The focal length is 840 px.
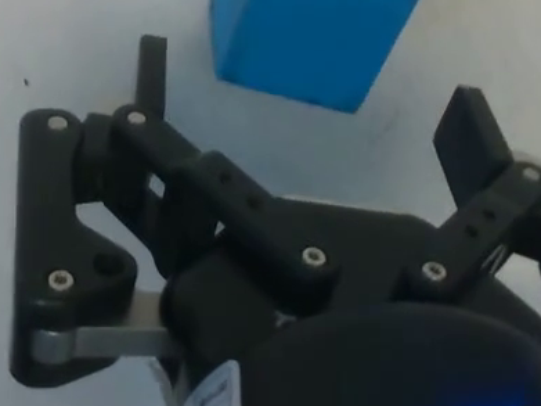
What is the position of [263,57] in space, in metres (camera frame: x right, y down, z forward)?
(-0.002, -0.044, 0.256)

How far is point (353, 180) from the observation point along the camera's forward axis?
1.174 feet

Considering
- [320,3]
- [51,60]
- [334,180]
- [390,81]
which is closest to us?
[320,3]

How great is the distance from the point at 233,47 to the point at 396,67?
9.2cm

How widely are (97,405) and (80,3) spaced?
233 mm

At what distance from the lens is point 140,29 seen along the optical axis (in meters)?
0.301

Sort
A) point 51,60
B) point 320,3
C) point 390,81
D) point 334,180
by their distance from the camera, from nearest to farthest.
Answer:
point 320,3, point 51,60, point 390,81, point 334,180

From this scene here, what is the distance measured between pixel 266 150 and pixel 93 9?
0.091 metres

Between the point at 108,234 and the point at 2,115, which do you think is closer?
the point at 2,115

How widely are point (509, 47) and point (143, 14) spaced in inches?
5.40

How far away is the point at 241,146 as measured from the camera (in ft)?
1.117

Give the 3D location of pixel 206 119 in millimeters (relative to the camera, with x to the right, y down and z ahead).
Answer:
(-25, -33, 330)

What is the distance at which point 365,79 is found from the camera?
26.5 centimetres

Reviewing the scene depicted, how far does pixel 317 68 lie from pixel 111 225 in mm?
141

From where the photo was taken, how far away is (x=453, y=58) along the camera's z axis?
324 millimetres

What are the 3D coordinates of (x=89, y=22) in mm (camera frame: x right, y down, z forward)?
(-65, -64, 297)

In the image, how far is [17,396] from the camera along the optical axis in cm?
43.0

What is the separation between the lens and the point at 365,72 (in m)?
0.263

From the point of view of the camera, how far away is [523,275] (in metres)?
0.406

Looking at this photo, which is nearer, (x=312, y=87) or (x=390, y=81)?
(x=312, y=87)

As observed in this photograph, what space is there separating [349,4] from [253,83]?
3.8 centimetres

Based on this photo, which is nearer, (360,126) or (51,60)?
(51,60)

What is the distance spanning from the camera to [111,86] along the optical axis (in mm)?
315
